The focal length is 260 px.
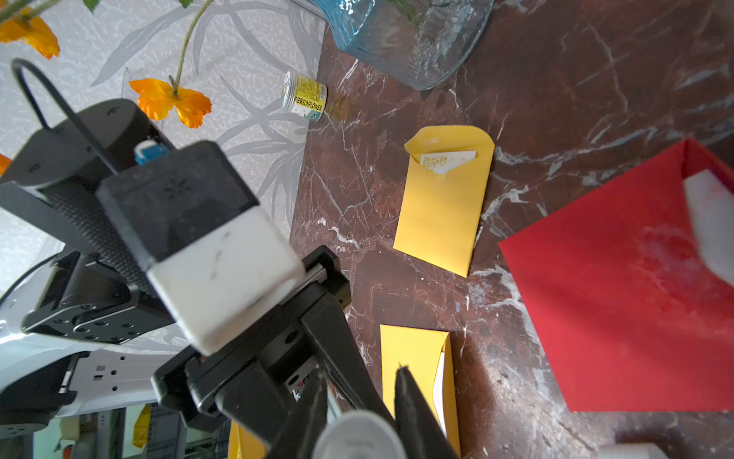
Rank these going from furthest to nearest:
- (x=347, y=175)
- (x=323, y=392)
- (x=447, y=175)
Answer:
(x=347, y=175) > (x=447, y=175) > (x=323, y=392)

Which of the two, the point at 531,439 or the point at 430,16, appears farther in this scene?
the point at 430,16

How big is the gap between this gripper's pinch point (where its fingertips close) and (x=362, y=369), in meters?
0.028

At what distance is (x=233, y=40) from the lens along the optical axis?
0.635 metres

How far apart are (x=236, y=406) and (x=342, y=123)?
480 millimetres

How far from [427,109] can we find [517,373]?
0.260m

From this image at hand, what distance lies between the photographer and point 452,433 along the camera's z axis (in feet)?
0.716

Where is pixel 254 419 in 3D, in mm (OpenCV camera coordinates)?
(-44, 75, 109)

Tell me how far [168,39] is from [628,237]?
0.826 m

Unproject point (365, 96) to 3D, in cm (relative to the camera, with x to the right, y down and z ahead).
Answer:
(1.2, -21.4, 43.9)

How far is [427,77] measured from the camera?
0.915 ft

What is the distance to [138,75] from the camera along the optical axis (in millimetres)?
567

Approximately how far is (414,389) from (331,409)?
11.28 inches

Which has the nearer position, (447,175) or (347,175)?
(447,175)

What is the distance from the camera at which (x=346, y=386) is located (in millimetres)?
118

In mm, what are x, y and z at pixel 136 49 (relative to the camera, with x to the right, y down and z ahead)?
(-479, -365, 557)

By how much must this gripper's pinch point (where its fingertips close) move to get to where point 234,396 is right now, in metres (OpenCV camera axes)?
(-0.054, 0.016, 0.017)

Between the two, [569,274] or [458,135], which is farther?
[458,135]

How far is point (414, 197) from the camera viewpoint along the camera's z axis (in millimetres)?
303

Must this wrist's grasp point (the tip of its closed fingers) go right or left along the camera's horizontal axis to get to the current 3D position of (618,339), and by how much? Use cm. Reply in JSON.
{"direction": "right", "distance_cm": 14.6}

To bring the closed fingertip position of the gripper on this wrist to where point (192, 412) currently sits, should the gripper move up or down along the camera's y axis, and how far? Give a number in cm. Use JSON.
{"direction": "down", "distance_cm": 2.9}

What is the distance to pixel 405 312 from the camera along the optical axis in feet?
0.977

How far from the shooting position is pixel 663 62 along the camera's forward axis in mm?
143

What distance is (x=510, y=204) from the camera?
8.15 inches

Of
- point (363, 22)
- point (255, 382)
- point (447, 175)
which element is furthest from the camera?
point (447, 175)

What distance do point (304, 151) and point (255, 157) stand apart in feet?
0.451

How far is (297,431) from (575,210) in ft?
0.641
